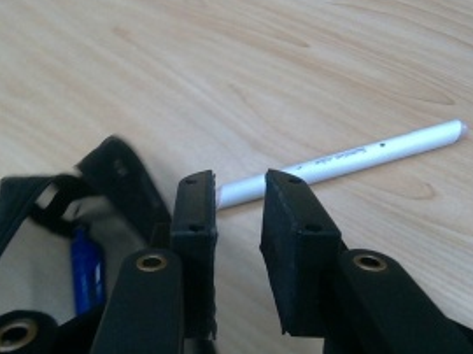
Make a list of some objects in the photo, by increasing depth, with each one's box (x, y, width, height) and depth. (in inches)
white marker pen: [217, 119, 251, 90]; 8.2 in
blue pen: [70, 226, 35, 89]; 8.3 in

